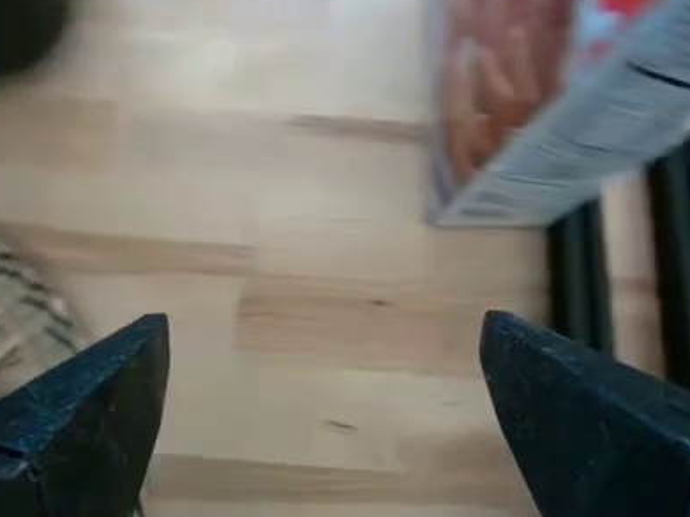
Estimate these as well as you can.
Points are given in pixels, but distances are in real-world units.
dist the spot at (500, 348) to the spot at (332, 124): 22.2 cm
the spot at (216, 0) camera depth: 31.7 cm
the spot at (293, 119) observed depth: 30.3 cm
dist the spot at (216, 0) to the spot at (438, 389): 24.2 cm
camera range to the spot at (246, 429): 26.2 cm
